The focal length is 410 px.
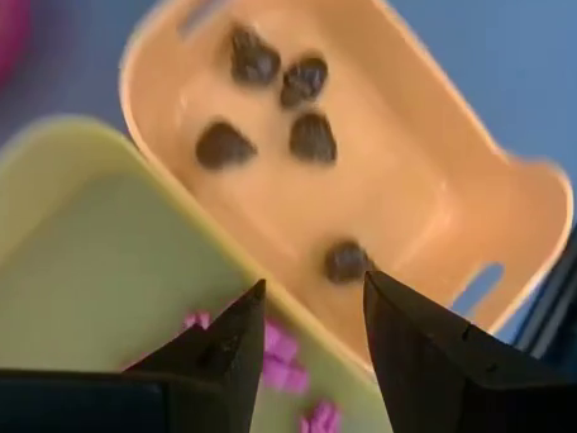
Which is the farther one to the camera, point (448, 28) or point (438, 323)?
point (448, 28)

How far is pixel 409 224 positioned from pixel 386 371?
122mm

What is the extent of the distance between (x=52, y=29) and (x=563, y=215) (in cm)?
21.2

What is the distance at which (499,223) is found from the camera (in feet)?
0.569

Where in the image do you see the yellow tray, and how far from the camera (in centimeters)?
(75, 279), 16.8 centimeters

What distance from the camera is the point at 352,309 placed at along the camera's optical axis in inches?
7.69

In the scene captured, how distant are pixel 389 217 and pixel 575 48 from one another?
14.4 centimetres

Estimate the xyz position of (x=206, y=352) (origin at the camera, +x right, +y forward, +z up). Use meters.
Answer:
(-0.013, 0.063, -0.021)

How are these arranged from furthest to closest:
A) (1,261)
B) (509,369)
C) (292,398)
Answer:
(292,398)
(1,261)
(509,369)

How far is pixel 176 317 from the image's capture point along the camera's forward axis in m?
0.180

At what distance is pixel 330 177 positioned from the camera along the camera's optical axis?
0.192 meters

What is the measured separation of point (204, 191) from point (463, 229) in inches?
4.53

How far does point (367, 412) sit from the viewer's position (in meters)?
0.200

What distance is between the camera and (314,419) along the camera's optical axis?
0.637 ft

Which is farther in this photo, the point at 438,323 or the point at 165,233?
the point at 165,233

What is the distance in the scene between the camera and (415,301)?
8.8 cm

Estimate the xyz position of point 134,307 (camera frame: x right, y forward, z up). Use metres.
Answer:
(-0.067, 0.175, -0.040)

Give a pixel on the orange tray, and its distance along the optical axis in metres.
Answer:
(414, 177), 0.201 metres

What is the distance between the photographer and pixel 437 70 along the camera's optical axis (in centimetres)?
16.4
